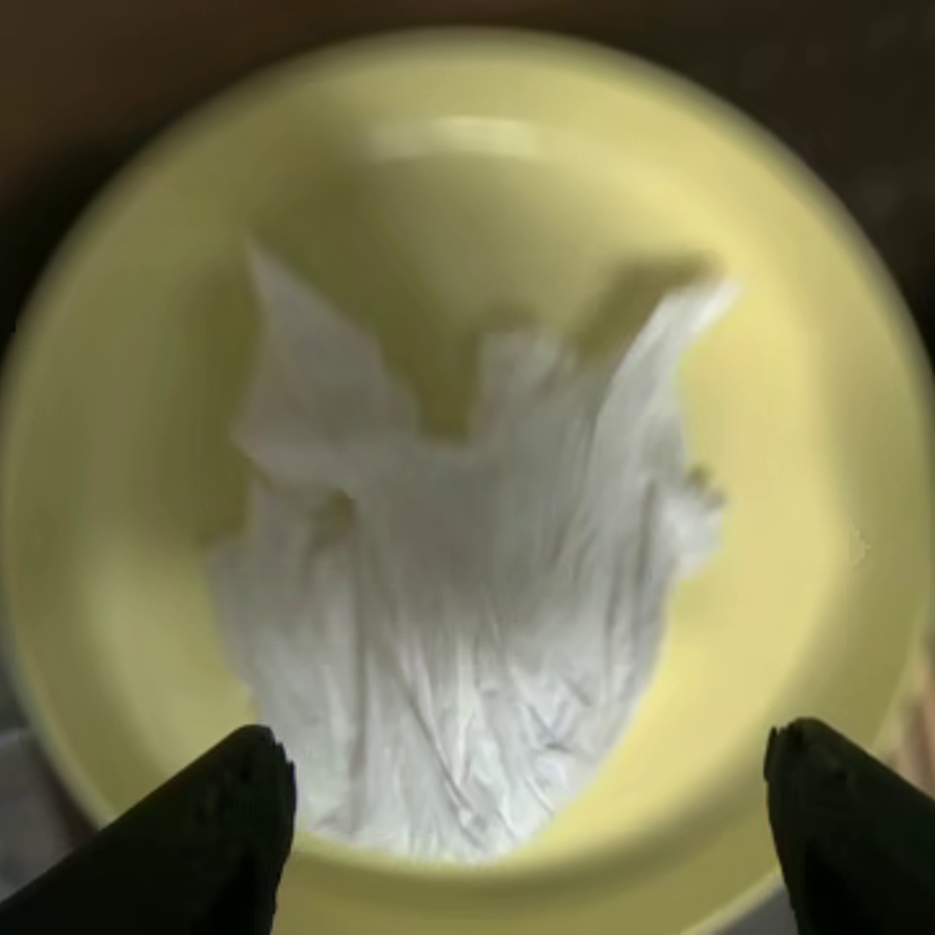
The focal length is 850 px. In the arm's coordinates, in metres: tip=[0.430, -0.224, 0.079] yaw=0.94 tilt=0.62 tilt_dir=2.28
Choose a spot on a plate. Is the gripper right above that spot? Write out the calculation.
Plate: at (489, 180)
Going straight down, the gripper lands at: (452, 690)
Offset right in the picture: about 0.005 m
Offset up in the picture: about 0.107 m
Picture right, in the arm's axes = (cos(yaw), sin(yaw)) = (cos(0.94), sin(0.94)) = (0.590, 0.808)
Picture up, in the arm's axes = (-sin(yaw), cos(yaw)) = (-0.808, 0.590)
Move = offset right * picture right + offset up * picture up = 0.005 * (0.590, 0.808) + 0.107 * (-0.808, 0.590) = (-0.084, 0.067) m
Goal = tip + move = (0.430, -0.224) + (-0.084, 0.067) = (0.346, -0.157) m
Distance to move = sqrt((-0.084)^2 + 0.067^2) = 0.107 m
Lined up (within 0.02 m)? 0.107 >= 0.02, so no
